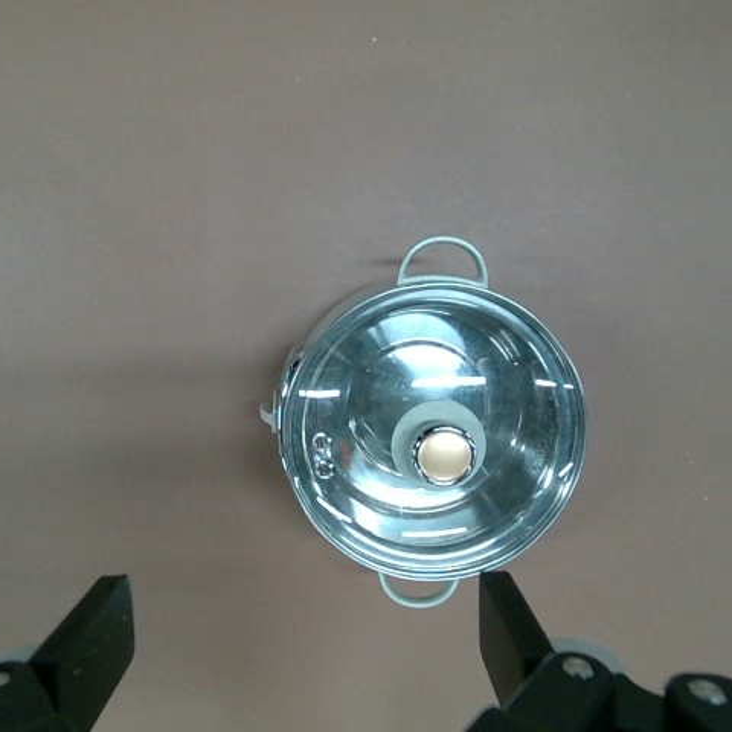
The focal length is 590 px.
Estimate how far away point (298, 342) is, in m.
0.59
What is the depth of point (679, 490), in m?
0.61
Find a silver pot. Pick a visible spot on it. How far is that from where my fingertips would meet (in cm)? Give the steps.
Where the fingertips would meet: pixel (306, 583), depth ≈ 16.4 cm
Silver pot: pixel (424, 415), depth ≈ 43.2 cm
Ahead = object depth - fingertip depth = 43.2 - 16.4 = 26.8 cm
Right of the fingertips ≈ 6.9 cm
Down from the fingertips ≈ -2.5 cm
Straight-line distance = sqrt(ahead^2 + right^2 + down^2) = sqrt(26.8^2 + 6.9^2 + (-2.5)^2) = 27.8 cm
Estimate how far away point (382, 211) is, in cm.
57.2
